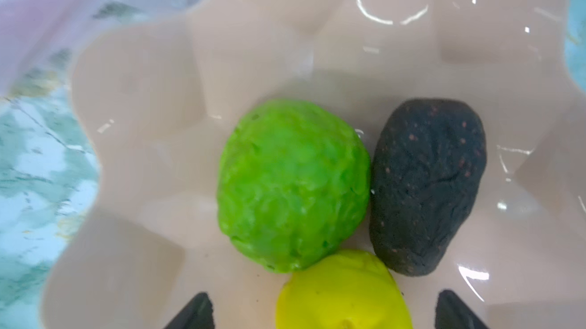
Input: So how far is the green fruit at (295, 162) from the dark fruit at (428, 164)?
Output: 5.4 cm
Input: Need to know how long the dark fruit at (428, 164) is before moving on.
Output: 7.8 cm
Input: Along the viewing direction, how far away is the green fruit at (295, 162)?
Output: 11.2 cm
Input: Tell me the distance from the camera to the dark fruit at (428, 164).
Output: 12.1 cm
